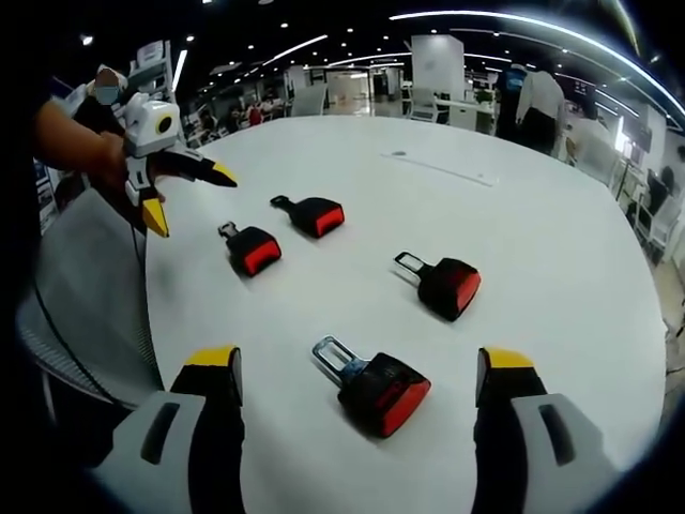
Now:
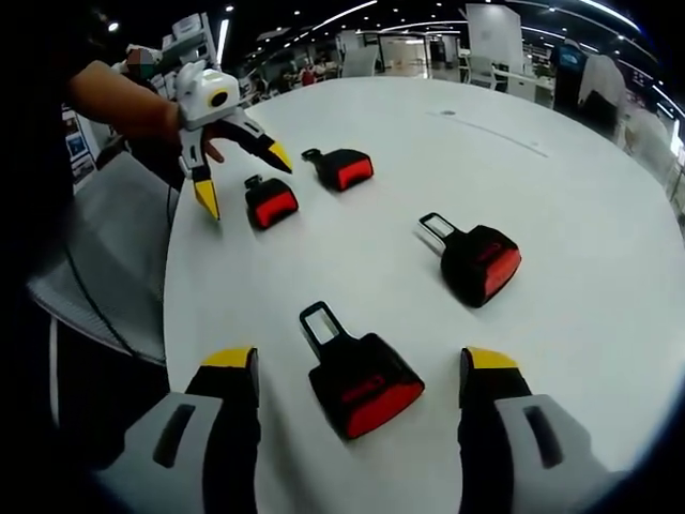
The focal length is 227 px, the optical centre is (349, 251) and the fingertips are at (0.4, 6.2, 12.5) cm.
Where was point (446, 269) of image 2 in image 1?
[423, 295]
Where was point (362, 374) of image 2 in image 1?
[385, 382]
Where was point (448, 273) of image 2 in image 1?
[426, 298]
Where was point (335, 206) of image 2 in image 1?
[314, 251]
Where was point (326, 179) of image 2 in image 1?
[302, 226]
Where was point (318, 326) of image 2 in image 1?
[331, 357]
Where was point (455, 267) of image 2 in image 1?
[432, 291]
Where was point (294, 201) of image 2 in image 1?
[278, 249]
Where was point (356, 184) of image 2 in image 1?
[331, 230]
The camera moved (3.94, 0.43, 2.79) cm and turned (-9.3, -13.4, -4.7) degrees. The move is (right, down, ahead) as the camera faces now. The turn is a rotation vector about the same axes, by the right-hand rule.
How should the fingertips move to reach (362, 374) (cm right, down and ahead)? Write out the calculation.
In image 1: (385, 382)
Lens distortion: significant, but it mostly cancels in the depth
With the camera's turn undone = (385, 382) rotated by (9.3, 13.4, 4.7) degrees = (428, 347)
Shift in x = 428 − 362 = 66 px
Pixels from centre = 428 − 349 = 79 px
Depth = (focal length × move right − pixels from centre × move ahead) ÷ shift = (227 × 3.94 − 79 × 2.79) ÷ 66 = (894.38 − 220.41) ÷ 66 = 673.97 ÷ 66 = 10.2 cm
Right of the camera ≈ 0.6 cm
Down from the camera ≈ 6.2 cm
Offset = (right, down, depth) − fingertips = (0.6, 6.2, 10.2) − (0.4, 6.2, 12.5) = (0.2, 0.0, -2.3) cm
Between the fingers? yes
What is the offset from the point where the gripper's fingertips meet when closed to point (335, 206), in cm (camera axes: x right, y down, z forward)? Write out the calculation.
In image 1: (314, 251)
Lens distortion: small
With the camera's turn undone = (314, 251) rotated by (9.3, 13.4, 4.7) degrees = (369, 213)
Shift in x = 369 − 335 = 34 px
Pixels from centre = 369 − 349 = 20 px
Depth = (focal length × move right − pixels from centre × move ahead) ÷ shift = (227 × 3.94 − 20 × 2.79) ÷ 34 = (894.38 − 55.8) ÷ 34 = 838.58 ÷ 34 = 24.7 cm
Right of the camera = (x − centre x) × depth ÷ focal length = (335 − 349) × 24.7 ÷ 227 = -1.5 cm
Down from the camera = (y − centre y) × depth ÷ focal length = (206 − 251) × 24.7 ÷ 227 = -4.9 cm
Offset = (right, down, depth) − fingertips = (-1.5, -4.9, 24.7) − (0.4, 6.2, 12.5) = (-1.9, -11.1, 12.2) cm
Between the fingers? no
